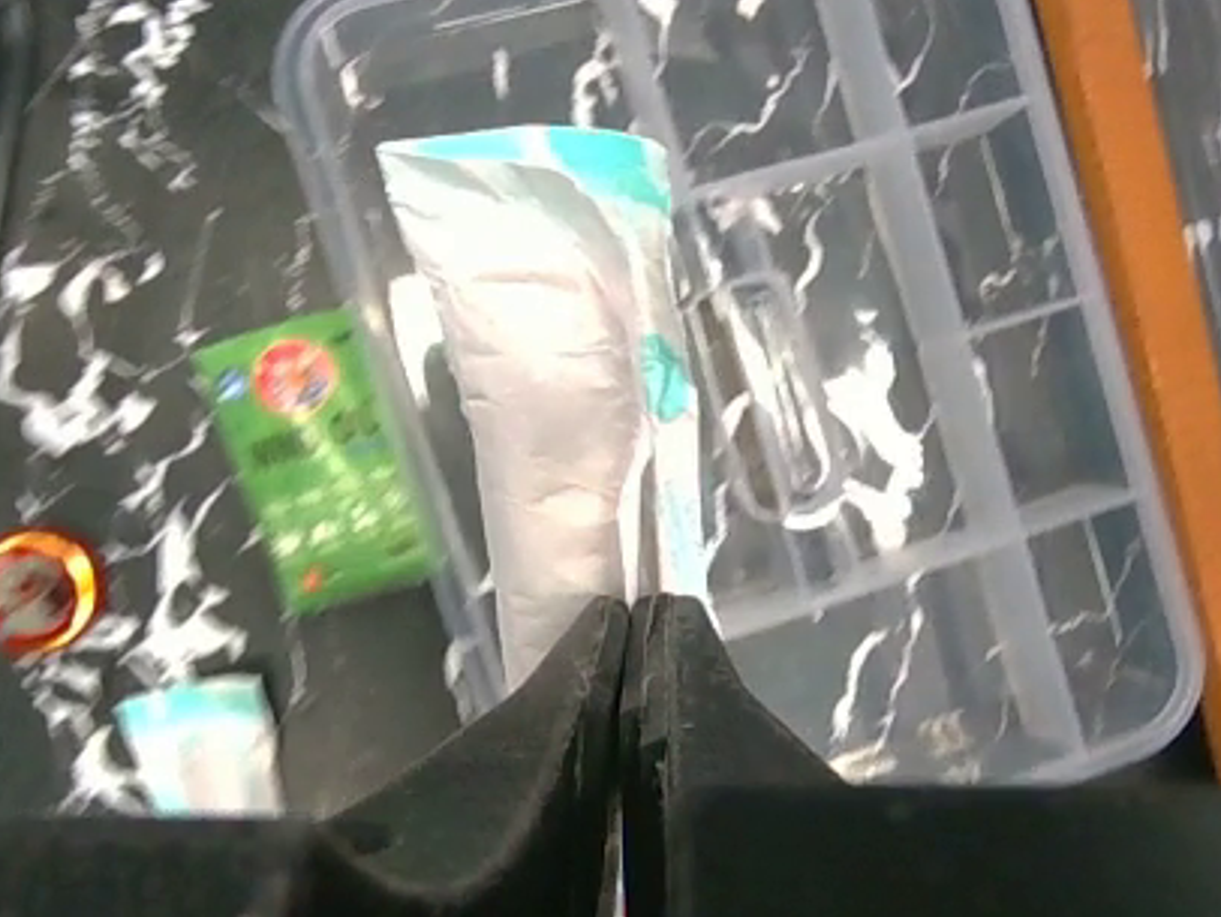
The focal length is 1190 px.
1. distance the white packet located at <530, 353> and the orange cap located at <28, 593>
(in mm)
164
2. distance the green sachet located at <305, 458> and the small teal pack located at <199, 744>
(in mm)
68
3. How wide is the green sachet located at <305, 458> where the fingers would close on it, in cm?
3.0
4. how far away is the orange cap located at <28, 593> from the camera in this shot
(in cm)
23.9
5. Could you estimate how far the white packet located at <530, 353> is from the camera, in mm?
130
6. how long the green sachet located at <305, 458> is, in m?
0.056
